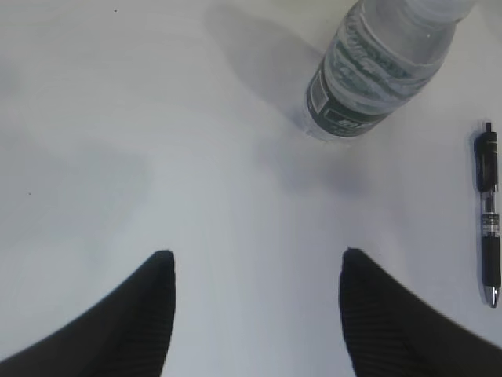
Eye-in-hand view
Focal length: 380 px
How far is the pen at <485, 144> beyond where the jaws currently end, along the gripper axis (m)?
That'd be 0.191 m.
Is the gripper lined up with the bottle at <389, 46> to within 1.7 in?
no
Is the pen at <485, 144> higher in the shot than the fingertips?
Yes.
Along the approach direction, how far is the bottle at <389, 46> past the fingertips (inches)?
3.5 in more.
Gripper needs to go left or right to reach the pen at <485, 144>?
Hmm, right.
